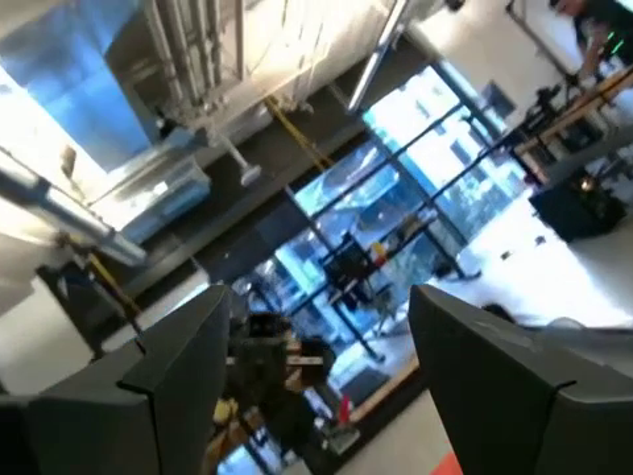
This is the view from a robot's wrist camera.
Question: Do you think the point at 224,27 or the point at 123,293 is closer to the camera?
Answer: The point at 224,27

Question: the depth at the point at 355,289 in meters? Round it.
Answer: 4.6 m

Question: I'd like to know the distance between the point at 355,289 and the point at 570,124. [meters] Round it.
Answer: 2.4 m

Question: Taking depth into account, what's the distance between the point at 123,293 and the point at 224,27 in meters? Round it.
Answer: 2.9 m

